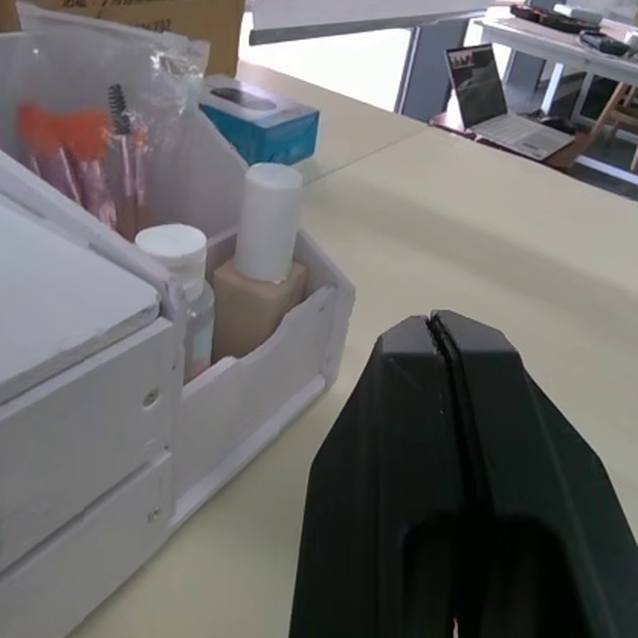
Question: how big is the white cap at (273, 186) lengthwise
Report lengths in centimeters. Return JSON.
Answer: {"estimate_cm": 4.9}

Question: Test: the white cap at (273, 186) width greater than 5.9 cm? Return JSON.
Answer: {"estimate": false}

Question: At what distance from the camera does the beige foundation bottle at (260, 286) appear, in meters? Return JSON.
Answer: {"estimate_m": 0.255}

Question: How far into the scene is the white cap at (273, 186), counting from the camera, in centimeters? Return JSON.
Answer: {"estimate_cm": 23.8}

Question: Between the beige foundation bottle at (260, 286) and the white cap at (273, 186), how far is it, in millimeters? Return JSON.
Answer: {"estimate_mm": 44}

